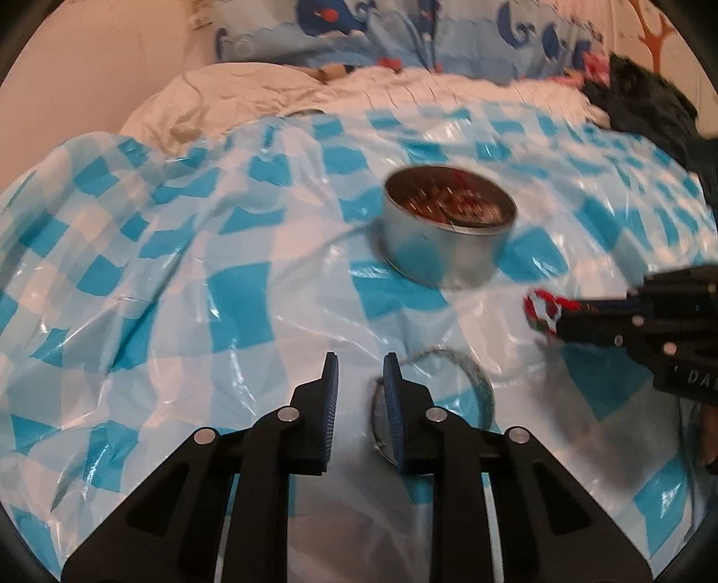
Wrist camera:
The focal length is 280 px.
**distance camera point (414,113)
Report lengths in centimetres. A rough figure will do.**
approximately 48 cm

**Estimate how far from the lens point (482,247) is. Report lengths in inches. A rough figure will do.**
approximately 6 in

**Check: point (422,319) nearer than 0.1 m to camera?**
no

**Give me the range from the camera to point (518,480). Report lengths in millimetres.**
approximately 49 mm

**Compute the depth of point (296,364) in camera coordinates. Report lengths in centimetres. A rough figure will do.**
approximately 15 cm

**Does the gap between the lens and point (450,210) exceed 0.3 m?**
no

